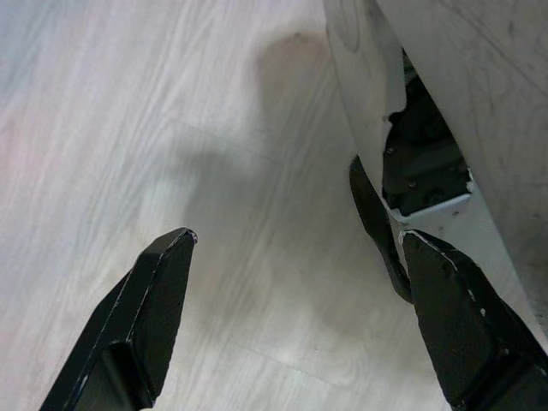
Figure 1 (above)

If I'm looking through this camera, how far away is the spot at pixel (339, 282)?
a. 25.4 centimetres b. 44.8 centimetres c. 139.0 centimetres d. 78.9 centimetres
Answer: b
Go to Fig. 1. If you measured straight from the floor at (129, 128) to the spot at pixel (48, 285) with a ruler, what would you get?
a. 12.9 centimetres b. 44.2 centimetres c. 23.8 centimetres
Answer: c
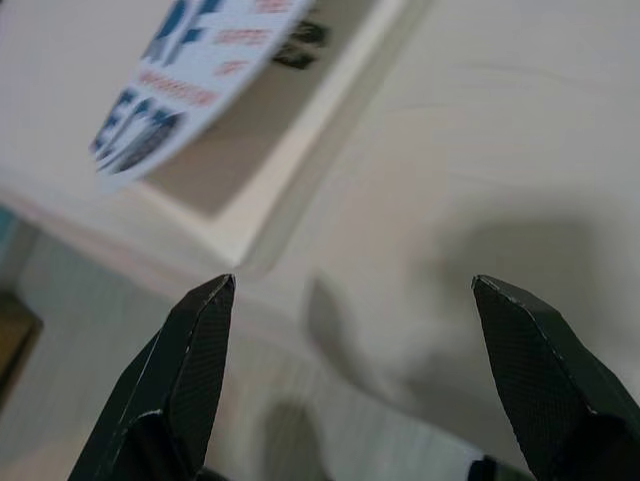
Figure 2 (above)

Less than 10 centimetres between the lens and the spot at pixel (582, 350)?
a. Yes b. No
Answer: a
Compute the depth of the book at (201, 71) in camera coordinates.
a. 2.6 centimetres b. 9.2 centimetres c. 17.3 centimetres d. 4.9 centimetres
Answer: c
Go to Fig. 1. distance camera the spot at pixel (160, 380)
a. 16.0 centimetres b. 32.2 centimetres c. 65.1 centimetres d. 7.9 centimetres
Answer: d
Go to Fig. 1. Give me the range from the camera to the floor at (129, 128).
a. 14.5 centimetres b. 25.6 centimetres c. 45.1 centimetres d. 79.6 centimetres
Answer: c
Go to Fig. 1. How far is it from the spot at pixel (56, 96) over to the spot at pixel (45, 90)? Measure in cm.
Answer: 1.7 centimetres.
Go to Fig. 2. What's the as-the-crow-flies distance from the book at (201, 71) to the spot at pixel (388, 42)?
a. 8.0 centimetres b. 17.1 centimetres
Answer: a
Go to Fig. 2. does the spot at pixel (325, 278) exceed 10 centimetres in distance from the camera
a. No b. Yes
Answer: b
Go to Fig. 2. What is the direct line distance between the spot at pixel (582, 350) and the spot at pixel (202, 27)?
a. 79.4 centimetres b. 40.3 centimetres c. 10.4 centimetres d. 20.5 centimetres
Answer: d
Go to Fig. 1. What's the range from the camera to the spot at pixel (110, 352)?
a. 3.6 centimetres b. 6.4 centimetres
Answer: b
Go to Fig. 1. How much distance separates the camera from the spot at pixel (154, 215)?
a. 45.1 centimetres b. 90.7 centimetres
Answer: a
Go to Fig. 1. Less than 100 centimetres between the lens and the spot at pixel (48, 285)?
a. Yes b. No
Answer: a
